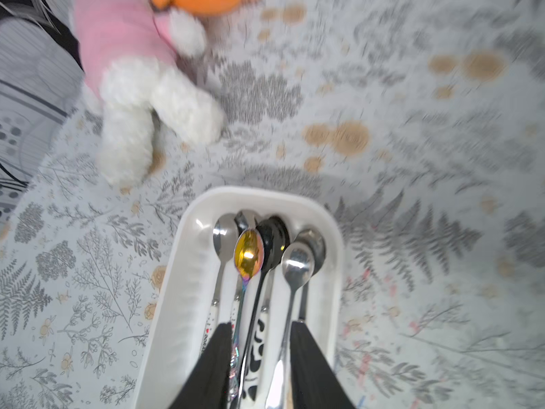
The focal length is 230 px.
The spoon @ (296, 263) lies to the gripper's right.
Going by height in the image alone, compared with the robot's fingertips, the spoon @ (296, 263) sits higher.
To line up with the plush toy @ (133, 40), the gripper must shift left.
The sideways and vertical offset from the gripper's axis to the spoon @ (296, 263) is 0.037 m right and 0.076 m down.
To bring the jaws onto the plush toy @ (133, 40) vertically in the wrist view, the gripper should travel 0.132 m up.
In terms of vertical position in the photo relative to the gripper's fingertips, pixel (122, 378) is further down.
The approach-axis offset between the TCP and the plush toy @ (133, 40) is 0.286 m.
